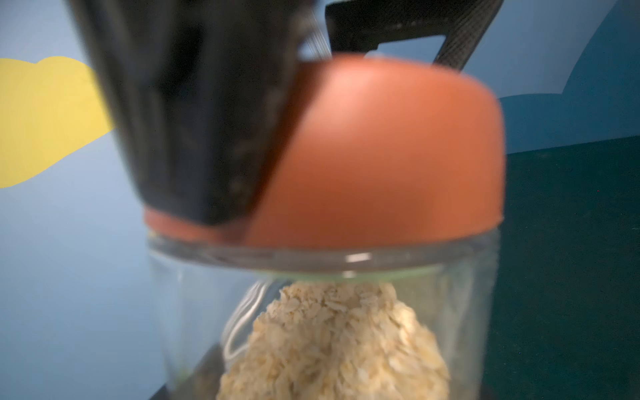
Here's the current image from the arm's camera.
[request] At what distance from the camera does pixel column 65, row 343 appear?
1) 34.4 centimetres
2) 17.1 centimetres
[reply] 1
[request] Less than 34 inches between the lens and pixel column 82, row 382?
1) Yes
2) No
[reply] 1
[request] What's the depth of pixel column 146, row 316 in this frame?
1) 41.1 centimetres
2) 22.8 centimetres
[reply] 1
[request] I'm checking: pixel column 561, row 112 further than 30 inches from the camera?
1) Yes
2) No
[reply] 2
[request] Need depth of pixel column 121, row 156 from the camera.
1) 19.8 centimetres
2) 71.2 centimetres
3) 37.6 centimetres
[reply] 3
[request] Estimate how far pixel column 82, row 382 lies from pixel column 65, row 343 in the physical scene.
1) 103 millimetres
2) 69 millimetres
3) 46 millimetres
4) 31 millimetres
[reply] 2
